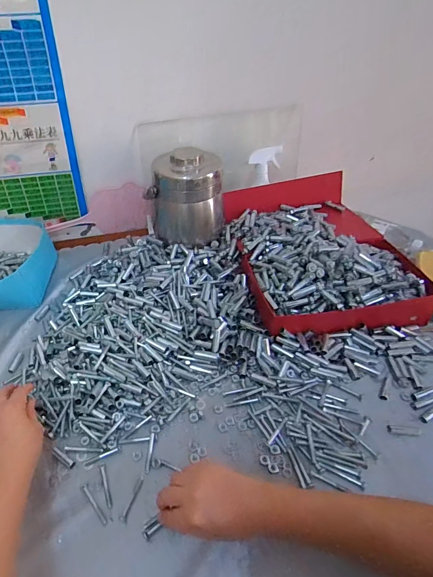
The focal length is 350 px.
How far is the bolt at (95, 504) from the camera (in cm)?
45.2
